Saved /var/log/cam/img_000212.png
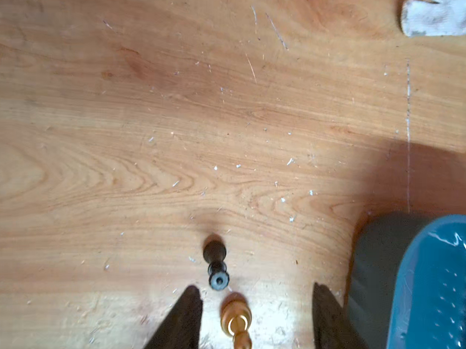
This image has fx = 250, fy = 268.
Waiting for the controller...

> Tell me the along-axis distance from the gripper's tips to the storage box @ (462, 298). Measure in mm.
105 millimetres.
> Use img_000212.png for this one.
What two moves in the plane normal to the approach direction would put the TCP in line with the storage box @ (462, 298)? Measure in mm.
Right 217 millimetres / down 153 millimetres.
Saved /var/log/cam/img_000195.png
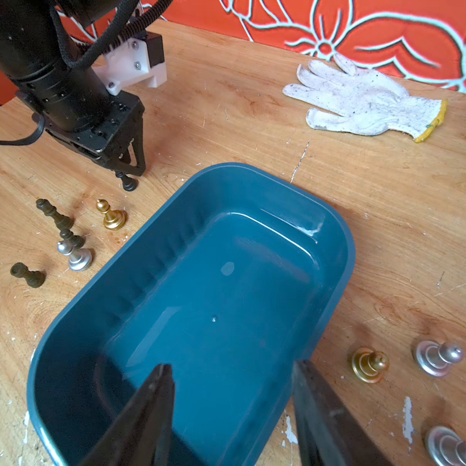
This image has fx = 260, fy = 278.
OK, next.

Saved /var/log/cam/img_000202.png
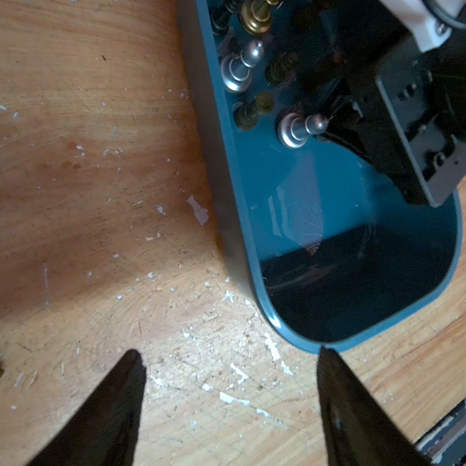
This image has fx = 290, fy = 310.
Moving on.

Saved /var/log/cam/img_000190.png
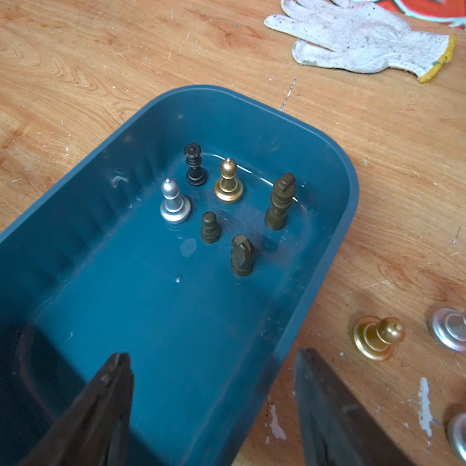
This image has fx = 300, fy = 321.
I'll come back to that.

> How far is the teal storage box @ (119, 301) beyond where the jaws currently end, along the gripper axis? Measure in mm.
99 millimetres.
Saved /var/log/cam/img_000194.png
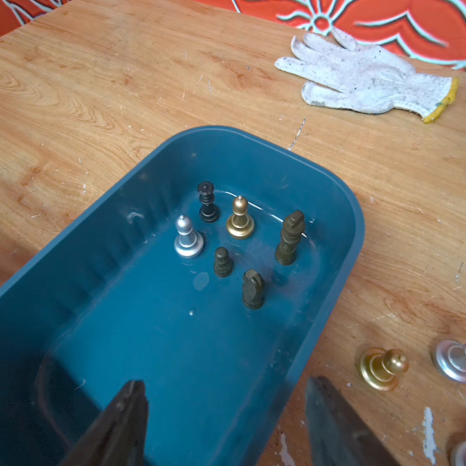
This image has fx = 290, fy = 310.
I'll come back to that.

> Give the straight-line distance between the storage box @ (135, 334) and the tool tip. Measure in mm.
145 millimetres.
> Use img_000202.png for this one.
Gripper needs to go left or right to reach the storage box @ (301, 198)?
Right.
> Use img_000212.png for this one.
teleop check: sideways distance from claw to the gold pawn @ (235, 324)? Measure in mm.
Left 14 millimetres.
